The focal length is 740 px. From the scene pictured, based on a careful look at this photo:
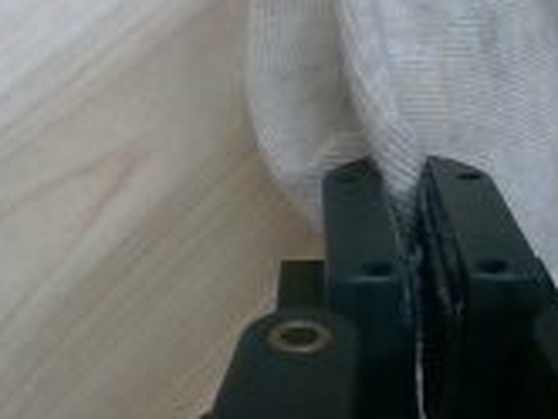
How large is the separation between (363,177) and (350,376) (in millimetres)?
46

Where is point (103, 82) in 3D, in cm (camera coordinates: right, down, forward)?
(-3.1, -2.2, 13.4)

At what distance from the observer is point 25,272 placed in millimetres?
129

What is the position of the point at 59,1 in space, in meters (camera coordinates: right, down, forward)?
(-0.038, -0.036, 0.134)

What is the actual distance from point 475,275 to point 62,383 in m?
0.08

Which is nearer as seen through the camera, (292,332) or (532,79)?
(292,332)

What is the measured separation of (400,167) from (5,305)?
71mm

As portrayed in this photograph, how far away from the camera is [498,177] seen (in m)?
0.12

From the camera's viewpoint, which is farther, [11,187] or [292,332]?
[11,187]

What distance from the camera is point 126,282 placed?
5.17 inches

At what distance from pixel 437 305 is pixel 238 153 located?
0.06 meters

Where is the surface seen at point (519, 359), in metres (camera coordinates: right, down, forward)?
(0.027, 0.017, 0.080)

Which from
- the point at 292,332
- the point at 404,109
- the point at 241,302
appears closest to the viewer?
the point at 292,332

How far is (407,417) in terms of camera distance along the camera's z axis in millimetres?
84

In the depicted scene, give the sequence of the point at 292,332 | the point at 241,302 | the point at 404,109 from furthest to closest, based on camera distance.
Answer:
the point at 241,302 → the point at 404,109 → the point at 292,332

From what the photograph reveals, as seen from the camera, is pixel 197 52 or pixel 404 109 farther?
pixel 197 52

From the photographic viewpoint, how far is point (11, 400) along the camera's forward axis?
0.416 ft

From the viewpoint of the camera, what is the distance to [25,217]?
5.11 inches

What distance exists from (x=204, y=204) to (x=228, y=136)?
0.52 inches

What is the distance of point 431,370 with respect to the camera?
89mm

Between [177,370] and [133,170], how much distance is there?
0.119 feet

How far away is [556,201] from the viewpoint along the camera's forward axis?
0.431 ft

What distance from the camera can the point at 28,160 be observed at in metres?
0.13
